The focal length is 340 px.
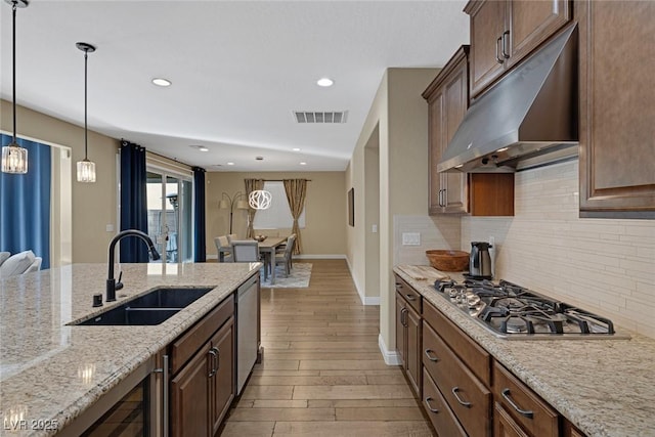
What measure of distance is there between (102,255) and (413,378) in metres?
5.19

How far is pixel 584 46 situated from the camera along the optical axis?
113 cm

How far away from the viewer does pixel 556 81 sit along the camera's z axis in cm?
123

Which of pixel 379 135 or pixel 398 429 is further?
pixel 379 135

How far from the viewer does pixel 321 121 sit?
459cm

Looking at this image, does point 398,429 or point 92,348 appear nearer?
point 92,348

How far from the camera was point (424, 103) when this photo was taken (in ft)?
9.87

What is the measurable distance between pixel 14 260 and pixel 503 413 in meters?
4.19

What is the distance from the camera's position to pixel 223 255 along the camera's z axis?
636cm

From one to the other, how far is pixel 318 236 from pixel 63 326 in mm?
8840

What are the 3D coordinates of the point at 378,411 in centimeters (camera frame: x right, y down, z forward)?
(34, 131, 228)

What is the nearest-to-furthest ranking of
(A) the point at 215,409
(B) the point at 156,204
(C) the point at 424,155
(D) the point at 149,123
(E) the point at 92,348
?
(E) the point at 92,348, (A) the point at 215,409, (C) the point at 424,155, (D) the point at 149,123, (B) the point at 156,204

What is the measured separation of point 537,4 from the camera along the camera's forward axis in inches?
53.9

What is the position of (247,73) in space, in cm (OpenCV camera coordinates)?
(-73, -132, 306)

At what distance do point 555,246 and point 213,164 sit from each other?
8.10 m

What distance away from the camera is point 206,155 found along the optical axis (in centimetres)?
720

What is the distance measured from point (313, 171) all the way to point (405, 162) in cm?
723

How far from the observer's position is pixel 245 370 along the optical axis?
96.0 inches

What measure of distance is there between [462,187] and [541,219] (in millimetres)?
545

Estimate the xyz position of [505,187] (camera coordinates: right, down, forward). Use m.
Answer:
(1.17, -0.20, 2.22)

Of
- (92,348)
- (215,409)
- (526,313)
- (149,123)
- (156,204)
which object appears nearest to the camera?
(92,348)

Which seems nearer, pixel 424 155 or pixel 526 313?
pixel 526 313

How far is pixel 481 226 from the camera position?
104 inches
